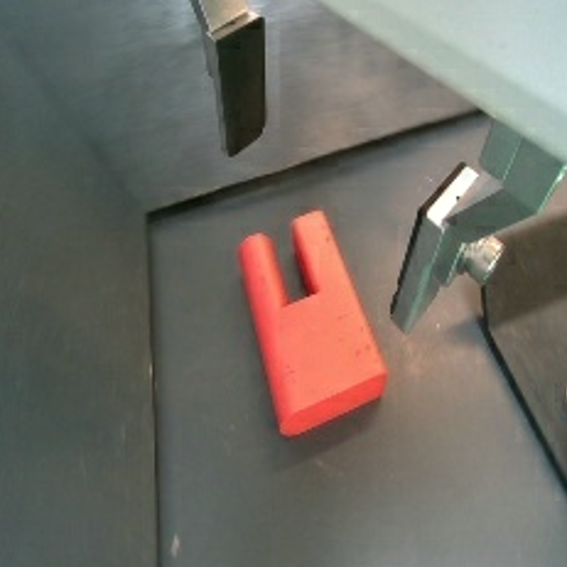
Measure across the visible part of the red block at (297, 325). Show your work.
True size: about 6.2 cm
Opposite edges: (259, 340), (360, 302)
Apparent size = sqrt((360 - 259)^2 + (340 - 302)^2) = 108 px
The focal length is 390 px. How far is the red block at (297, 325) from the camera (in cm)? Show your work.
Distance from the camera = focal length * true size / apparent size = 390 * 6.2 / 108 = 22.4 cm
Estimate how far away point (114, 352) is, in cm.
22.2
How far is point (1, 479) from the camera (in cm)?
15.6
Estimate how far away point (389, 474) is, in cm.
20.6
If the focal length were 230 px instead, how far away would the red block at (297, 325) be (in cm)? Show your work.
Distance from the camera = focal length * true size / apparent size = 230 * 6.2 / 108 = 13.2 cm
